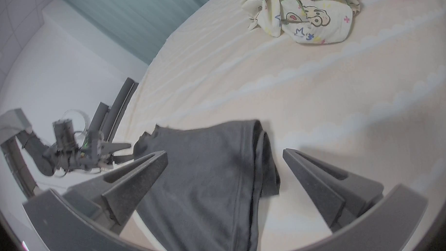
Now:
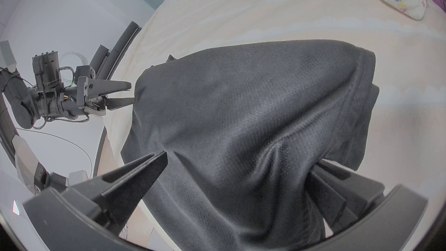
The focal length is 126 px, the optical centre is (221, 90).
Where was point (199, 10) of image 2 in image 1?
[177, 77]
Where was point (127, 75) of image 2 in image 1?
[129, 134]
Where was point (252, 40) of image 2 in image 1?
[205, 108]
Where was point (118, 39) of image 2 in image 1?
[116, 95]
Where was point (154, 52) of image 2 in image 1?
[148, 115]
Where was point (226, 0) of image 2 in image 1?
[193, 69]
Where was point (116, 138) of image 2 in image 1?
hidden
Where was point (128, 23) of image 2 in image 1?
[124, 79]
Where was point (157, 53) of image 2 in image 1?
[150, 117]
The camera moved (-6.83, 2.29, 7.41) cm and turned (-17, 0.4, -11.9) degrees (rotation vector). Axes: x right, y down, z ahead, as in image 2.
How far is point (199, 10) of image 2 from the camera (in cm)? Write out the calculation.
In image 1: (177, 77)
Lens distortion: too large to triangulate
Estimated depth ~ 29.7 cm
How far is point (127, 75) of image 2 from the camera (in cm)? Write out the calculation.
In image 1: (129, 134)
Lens distortion: too large to triangulate
Estimated depth ~ 43.7 cm
